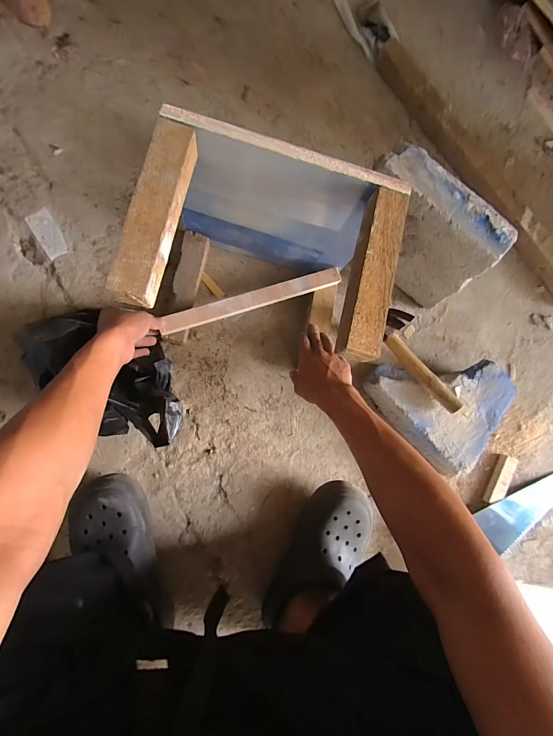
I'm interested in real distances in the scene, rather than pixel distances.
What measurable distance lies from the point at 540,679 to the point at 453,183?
55.2 cm

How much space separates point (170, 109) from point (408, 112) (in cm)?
63.4

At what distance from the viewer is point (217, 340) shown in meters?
0.61

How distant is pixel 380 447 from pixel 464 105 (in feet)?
2.88

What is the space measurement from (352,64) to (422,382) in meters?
0.71

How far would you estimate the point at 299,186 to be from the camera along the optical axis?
418 millimetres

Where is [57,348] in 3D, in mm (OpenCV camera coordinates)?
(-264, -24, 398)

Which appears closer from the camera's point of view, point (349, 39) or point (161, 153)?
point (161, 153)

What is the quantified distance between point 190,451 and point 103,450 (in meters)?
0.14

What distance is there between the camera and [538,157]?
0.78m

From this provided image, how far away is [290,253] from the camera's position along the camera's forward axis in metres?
0.59

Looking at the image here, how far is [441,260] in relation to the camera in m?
0.55

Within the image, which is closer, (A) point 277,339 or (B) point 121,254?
(B) point 121,254

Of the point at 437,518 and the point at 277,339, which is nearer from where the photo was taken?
the point at 437,518

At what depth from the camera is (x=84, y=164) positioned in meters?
0.60

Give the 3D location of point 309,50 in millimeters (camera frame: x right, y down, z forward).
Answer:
(71, -686, 714)

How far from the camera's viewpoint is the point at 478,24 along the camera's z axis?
31.12 inches

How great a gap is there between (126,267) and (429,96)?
2.491 feet

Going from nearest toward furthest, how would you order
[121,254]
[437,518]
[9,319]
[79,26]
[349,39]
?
[437,518] → [121,254] → [9,319] → [79,26] → [349,39]

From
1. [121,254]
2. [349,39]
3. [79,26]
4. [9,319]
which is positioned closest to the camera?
[121,254]

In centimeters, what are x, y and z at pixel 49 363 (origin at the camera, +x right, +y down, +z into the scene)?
(-27.0, -0.6, 39.3)

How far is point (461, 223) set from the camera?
481 mm

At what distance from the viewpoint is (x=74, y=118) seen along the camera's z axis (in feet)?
2.00
